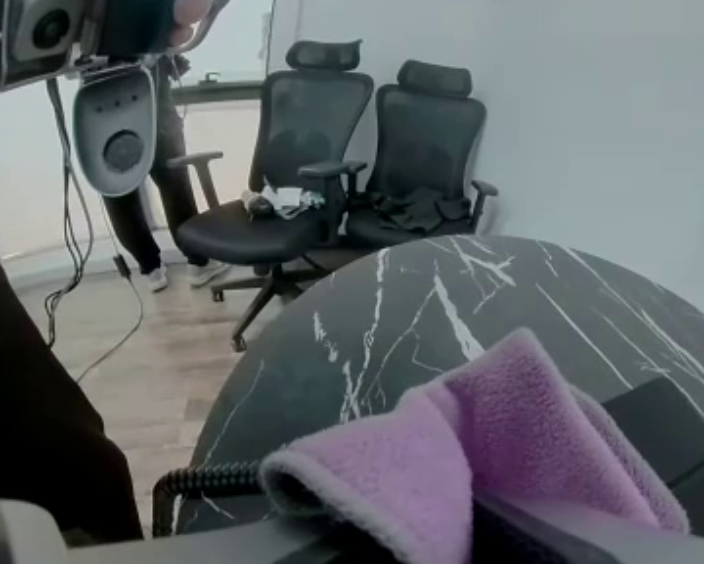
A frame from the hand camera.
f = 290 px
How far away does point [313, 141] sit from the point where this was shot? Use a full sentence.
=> Measured from the camera, point [313, 141] is 49.2 inches away.
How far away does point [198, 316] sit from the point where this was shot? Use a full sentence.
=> Measured from the camera, point [198, 316] is 55.9 inches away.
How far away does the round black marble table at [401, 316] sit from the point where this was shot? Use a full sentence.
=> Measured from the camera, the round black marble table at [401, 316] is 10.8 inches away.
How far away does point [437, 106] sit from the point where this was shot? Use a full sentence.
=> Measured from the camera, point [437, 106] is 51.1 inches away.
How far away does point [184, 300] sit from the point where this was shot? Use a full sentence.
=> Measured from the camera, point [184, 300] is 60.1 inches away.
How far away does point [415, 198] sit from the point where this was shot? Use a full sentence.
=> Measured from the camera, point [415, 198] is 51.5 inches away.
